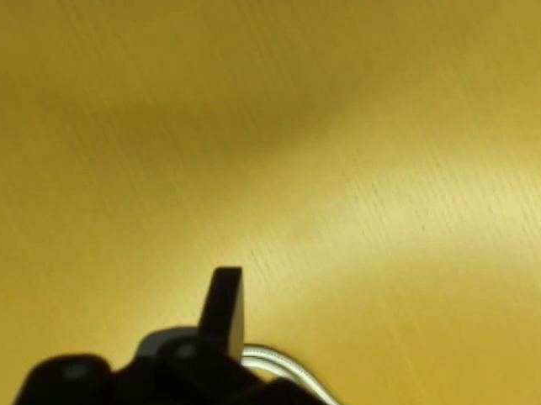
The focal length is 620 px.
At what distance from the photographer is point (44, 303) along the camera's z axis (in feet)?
1.37

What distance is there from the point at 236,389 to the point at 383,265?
32.9 centimetres

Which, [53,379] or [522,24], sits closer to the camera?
[53,379]

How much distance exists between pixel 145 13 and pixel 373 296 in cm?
23.9

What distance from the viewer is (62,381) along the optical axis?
0.344 feet

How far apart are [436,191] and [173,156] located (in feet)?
0.58

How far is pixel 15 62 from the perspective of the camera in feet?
1.29

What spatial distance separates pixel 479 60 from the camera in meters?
0.40

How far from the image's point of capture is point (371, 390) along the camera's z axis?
431 millimetres

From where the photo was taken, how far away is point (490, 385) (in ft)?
1.42

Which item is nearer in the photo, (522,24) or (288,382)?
(288,382)

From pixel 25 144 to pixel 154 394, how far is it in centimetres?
32.9

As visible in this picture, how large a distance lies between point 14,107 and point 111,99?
0.200 feet

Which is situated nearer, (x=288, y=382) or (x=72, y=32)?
(x=288, y=382)

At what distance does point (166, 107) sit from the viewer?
1.313ft

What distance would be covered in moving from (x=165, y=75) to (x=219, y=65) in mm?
35

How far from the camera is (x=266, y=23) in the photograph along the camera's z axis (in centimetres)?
39.4

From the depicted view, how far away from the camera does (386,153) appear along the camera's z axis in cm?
40.7

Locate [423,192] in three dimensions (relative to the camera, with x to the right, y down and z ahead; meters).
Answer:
(0.103, -0.007, 0.411)

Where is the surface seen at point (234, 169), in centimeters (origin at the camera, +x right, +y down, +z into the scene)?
(-2.4, -2.2, 40.7)

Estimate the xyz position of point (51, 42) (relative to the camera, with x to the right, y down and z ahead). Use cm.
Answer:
(-13.7, -10.1, 39.3)
